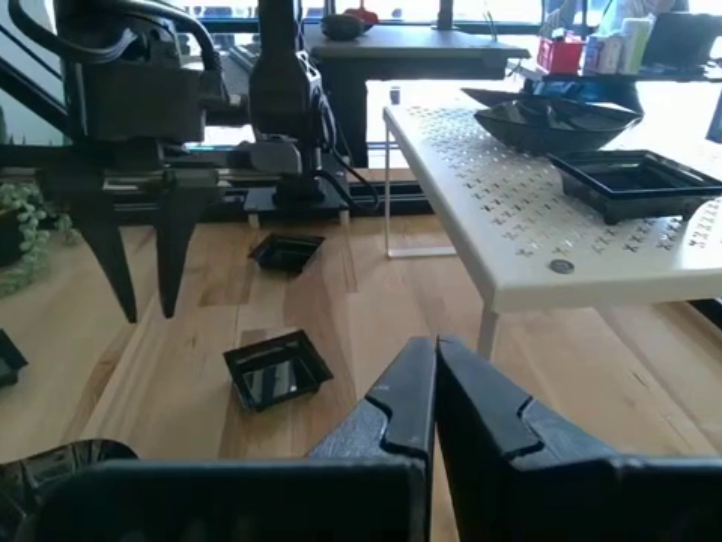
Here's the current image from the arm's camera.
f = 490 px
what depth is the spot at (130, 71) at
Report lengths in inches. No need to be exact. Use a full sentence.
The z-distance from the camera to the spot at (130, 71) is 9 inches.
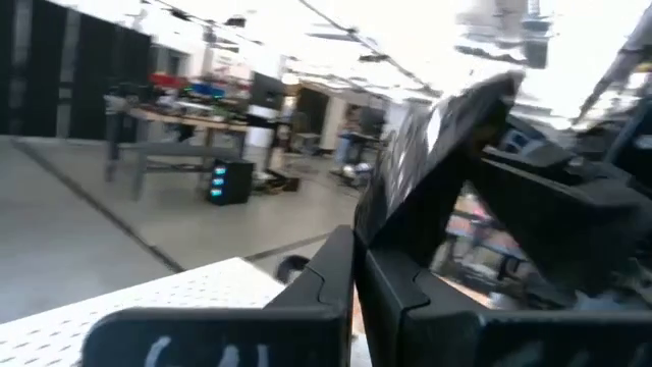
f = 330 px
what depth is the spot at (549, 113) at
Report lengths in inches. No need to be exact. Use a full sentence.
The z-distance from the camera to the spot at (549, 113) is 184 inches.
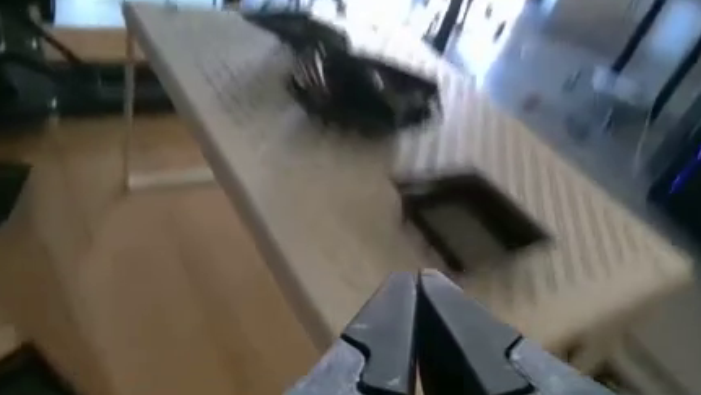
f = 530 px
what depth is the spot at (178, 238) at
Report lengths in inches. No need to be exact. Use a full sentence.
The z-distance from the camera to the spot at (178, 238) is 16 inches.
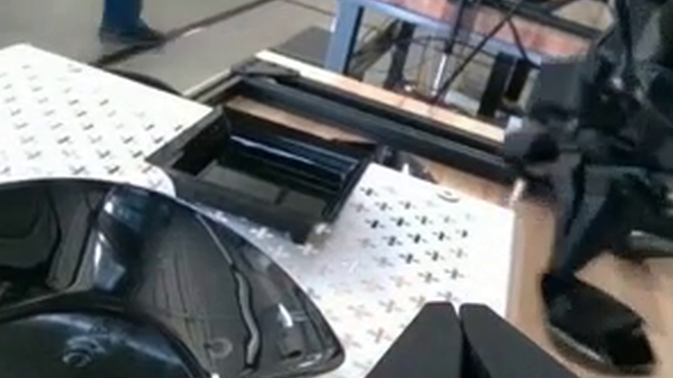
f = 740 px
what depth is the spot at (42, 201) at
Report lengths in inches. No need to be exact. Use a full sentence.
The z-distance from the camera to the spot at (42, 201) is 8 inches.
